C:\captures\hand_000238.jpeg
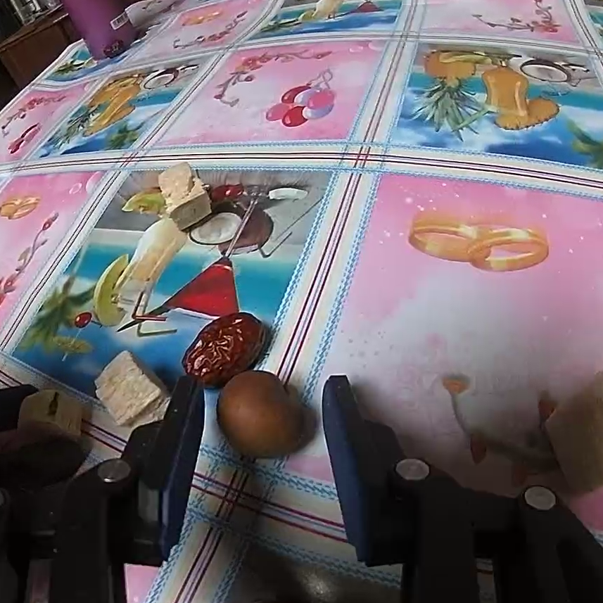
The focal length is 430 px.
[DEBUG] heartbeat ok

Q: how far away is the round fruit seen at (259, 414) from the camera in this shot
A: 110 millimeters.
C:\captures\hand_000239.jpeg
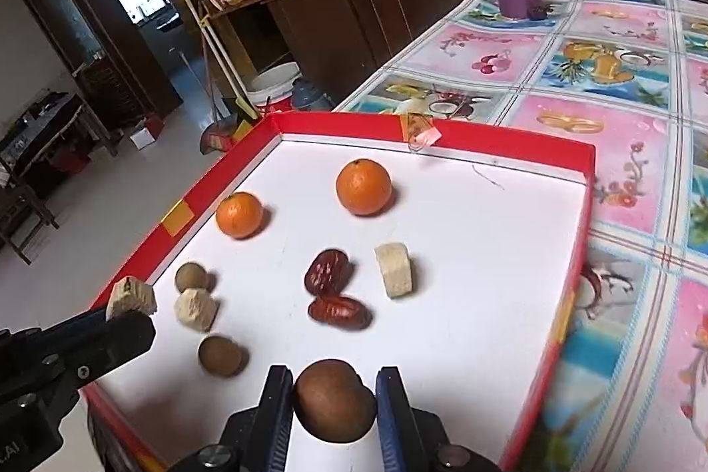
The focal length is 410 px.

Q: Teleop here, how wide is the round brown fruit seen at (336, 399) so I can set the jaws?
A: 22 millimeters.
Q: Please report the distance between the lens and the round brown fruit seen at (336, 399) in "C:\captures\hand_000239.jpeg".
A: 110 millimeters.
